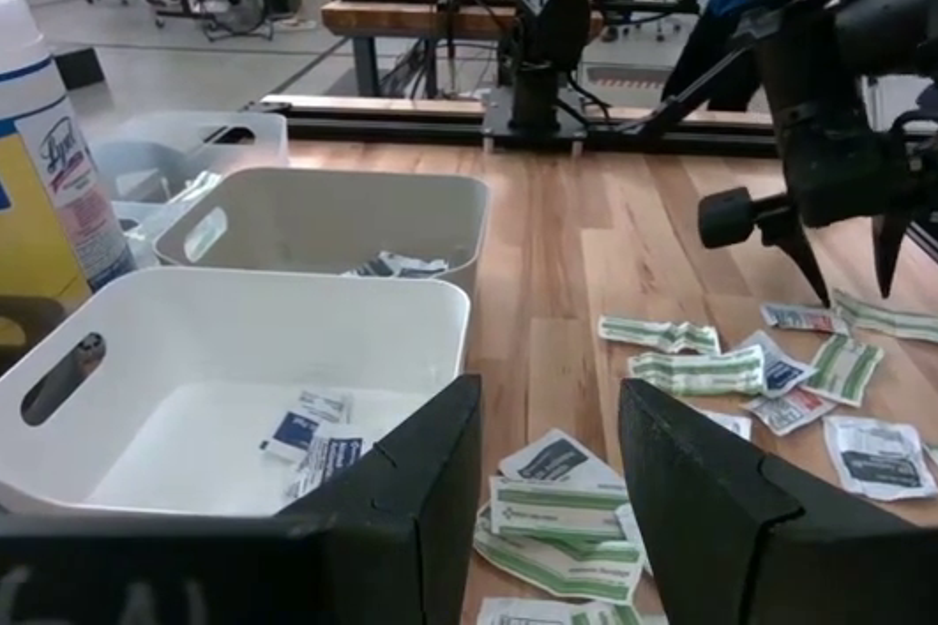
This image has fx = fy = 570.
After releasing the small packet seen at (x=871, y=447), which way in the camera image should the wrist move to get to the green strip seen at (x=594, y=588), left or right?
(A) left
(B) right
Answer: A
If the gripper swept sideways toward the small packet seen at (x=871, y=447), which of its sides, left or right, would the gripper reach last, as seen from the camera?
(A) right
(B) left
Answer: A
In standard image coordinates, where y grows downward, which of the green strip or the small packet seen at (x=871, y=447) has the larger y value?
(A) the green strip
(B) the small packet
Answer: A
